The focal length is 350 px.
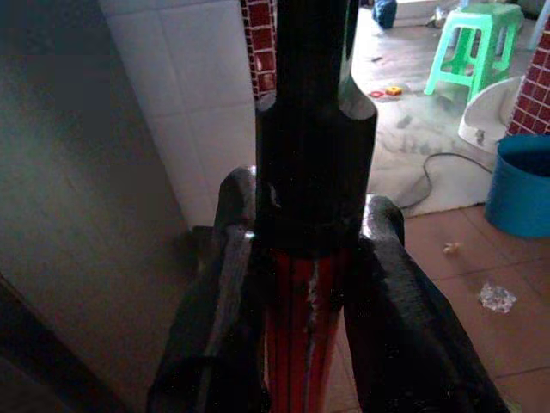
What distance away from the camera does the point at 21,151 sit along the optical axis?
36.9cm

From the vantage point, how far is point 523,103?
124.5 cm

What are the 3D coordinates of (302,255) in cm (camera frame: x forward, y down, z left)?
(7.2, 1.0, -0.5)

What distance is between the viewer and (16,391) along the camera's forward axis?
394 millimetres

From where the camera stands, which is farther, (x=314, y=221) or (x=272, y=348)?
(x=272, y=348)

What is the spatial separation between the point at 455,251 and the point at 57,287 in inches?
42.59

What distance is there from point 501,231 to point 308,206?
1.307 meters

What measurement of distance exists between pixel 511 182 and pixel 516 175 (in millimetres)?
35

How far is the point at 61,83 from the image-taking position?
1.561 feet

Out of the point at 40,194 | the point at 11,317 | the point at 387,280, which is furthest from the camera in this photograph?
the point at 40,194

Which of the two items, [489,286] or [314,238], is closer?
[314,238]

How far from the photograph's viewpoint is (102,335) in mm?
459

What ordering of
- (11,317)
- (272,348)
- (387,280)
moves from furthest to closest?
(11,317) > (272,348) > (387,280)

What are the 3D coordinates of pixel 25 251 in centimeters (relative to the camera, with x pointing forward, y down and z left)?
(34.5, 4.7, 25.1)

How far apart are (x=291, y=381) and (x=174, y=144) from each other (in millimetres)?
945

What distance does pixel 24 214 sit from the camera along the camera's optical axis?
0.354 metres

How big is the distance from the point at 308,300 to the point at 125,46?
2.968ft

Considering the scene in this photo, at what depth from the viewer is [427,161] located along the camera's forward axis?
1.502m

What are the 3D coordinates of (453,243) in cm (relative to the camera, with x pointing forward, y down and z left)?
(112.7, 12.6, -57.0)

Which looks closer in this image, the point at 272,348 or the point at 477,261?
the point at 272,348

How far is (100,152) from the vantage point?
0.553m

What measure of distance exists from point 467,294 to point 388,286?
1068mm

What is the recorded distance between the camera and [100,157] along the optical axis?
550 millimetres
